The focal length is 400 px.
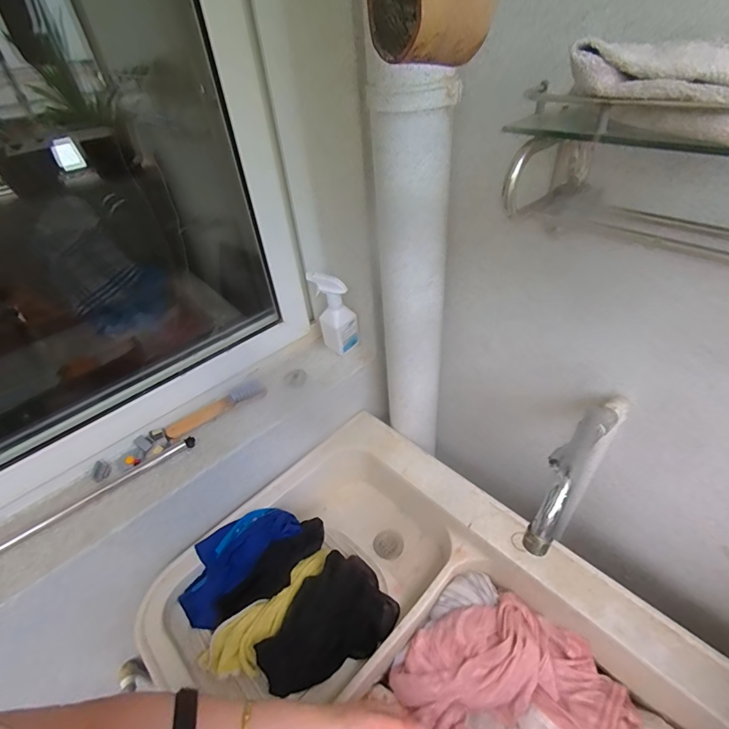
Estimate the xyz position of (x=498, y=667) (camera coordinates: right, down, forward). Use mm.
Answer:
(216, 489, 648)

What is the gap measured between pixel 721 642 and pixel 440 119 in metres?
0.956

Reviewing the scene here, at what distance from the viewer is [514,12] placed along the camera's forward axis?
46.1 cm

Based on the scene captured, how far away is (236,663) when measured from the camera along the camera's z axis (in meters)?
0.627

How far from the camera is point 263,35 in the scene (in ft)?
2.047

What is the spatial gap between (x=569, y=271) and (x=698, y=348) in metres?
0.182

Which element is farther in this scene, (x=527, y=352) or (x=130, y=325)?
(x=130, y=325)

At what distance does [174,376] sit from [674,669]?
90.3cm

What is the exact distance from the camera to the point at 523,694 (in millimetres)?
633

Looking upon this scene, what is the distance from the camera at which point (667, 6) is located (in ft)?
1.234

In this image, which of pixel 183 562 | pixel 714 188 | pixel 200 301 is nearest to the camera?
pixel 714 188

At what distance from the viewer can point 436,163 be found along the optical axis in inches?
20.82

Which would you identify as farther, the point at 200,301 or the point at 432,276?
the point at 200,301

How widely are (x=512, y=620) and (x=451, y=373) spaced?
463mm

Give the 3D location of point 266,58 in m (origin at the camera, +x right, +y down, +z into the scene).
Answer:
(-0.158, -0.492, 0.646)

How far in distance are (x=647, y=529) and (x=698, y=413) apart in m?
0.263

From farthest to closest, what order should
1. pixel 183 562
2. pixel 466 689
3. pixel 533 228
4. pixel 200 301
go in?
pixel 200 301 → pixel 183 562 → pixel 466 689 → pixel 533 228

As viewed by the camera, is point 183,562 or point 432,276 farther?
point 183,562

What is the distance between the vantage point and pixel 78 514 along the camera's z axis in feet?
2.176

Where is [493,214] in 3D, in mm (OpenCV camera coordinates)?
(196, -229, 612)

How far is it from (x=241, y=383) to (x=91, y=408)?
0.874 ft

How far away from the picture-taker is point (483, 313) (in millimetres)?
722

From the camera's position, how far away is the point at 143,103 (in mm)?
1307
